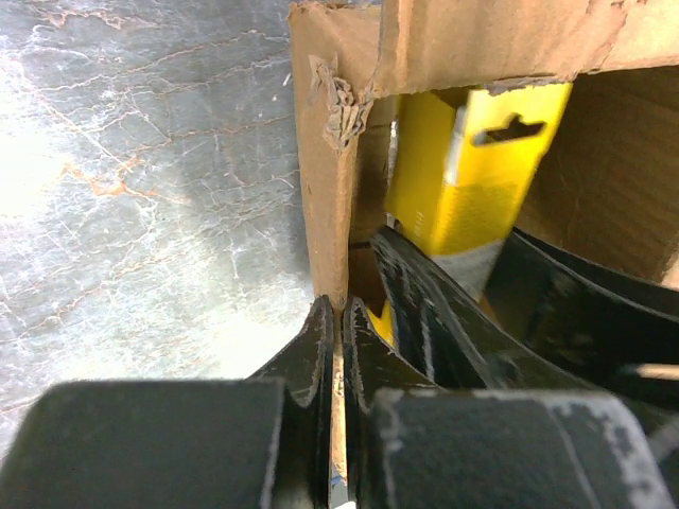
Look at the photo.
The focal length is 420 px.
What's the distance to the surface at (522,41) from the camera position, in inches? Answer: 4 in.
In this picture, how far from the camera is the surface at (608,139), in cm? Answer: 18 cm.
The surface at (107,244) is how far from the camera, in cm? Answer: 24 cm.
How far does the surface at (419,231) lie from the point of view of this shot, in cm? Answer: 16 cm.
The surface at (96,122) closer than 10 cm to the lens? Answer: No.
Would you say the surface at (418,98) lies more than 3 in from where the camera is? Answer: Yes.
